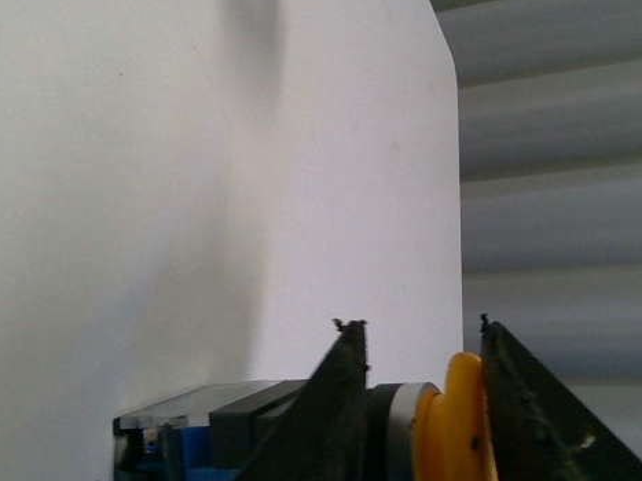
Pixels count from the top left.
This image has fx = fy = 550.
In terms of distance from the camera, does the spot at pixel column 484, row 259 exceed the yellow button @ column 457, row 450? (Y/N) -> Y
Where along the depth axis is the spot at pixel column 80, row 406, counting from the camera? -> 12 centimetres
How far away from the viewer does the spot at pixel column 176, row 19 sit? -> 15 centimetres
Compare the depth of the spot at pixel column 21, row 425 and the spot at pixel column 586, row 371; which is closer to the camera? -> the spot at pixel column 21, row 425
